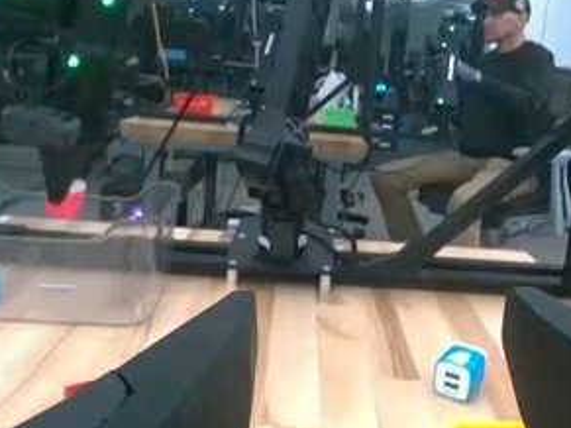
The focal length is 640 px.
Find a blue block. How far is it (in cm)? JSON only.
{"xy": [466, 360], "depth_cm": 52.0}
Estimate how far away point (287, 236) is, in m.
0.749
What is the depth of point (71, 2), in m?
0.529
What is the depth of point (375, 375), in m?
0.553
